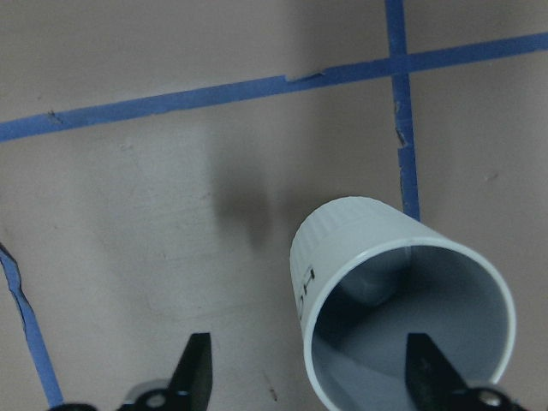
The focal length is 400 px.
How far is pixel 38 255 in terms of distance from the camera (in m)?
0.232

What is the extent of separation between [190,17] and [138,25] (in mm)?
28

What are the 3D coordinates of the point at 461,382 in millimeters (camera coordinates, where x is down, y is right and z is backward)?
(52, 53, -115)

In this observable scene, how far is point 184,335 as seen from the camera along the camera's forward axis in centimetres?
24.9

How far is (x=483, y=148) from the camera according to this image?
234 millimetres

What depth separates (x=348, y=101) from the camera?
223 millimetres

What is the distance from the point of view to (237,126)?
0.222m

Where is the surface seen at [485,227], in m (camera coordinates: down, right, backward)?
(0.014, 0.129, -0.245)

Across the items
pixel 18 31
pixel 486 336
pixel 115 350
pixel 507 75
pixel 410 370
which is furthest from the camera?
pixel 115 350

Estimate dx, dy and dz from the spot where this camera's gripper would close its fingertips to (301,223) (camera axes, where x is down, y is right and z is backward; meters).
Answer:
(-0.047, 0.002, -0.074)

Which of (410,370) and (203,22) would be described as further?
(203,22)

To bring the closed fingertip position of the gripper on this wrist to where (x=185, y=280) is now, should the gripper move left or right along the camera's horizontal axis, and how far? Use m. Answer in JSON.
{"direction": "left", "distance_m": 0.068}

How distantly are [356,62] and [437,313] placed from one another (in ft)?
0.463

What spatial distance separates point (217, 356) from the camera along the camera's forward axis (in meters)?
0.254

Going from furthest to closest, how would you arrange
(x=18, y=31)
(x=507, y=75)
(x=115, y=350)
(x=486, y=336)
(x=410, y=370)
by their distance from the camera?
(x=115, y=350) → (x=507, y=75) → (x=18, y=31) → (x=486, y=336) → (x=410, y=370)

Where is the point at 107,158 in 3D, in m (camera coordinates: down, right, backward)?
(-0.026, -0.095, -0.221)

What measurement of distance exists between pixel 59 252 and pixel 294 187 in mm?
143

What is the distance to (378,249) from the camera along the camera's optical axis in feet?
0.480

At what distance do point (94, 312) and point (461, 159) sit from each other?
0.786ft

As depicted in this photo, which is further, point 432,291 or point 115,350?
point 115,350

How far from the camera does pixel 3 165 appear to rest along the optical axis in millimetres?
219

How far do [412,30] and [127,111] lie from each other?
0.531 ft

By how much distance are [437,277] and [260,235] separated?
0.101 meters

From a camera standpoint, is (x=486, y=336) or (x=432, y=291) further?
(x=432, y=291)

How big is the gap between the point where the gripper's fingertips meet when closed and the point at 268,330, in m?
0.096

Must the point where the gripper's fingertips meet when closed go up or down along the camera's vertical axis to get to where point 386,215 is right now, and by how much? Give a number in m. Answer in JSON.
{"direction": "up", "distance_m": 0.053}

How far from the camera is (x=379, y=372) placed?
19.8cm
